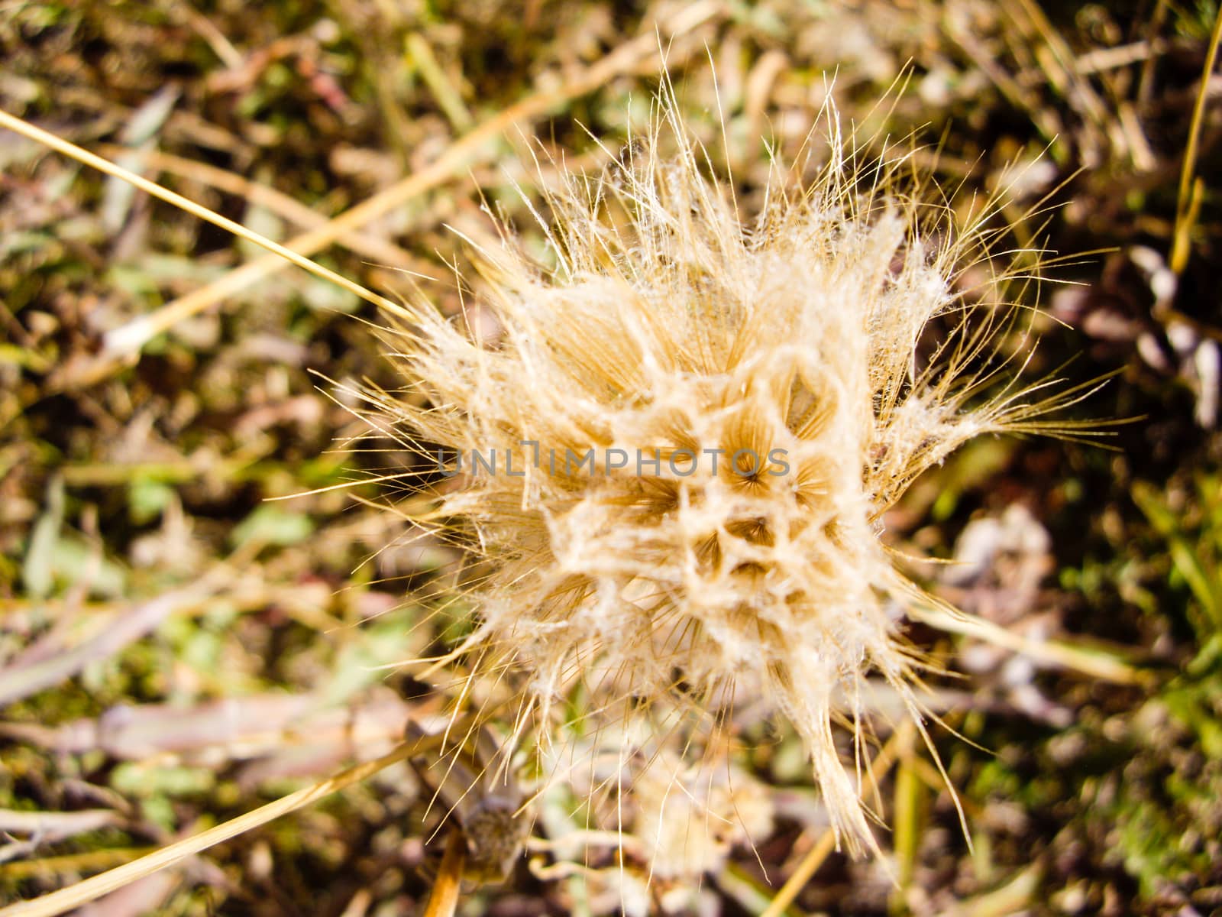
### Work out how far the spot at [728, 342] is from the dried plant debris at [712, 439]. In inches, please. Number only.
0.4

### Work out how far the spot at [554, 445] is from the spot at [803, 408]. In inches, please. Number only.
0.6

### At what distance from the camera does the dried plant debris at [712, 439] appear, in inches? Number only.
2.3

### what is distance of the spot at [803, 408] to the camera
In inches, please. Number only.
2.5

### Depth to the spot at [554, 445], please. In inches, please. Number only.
2.4

### Looking at this photo, what's the depth of the spot at [728, 342], in inches? Number only.
2.5

### please estimate depth for the spot at [693, 358]
In inches, please. Number only.
2.6

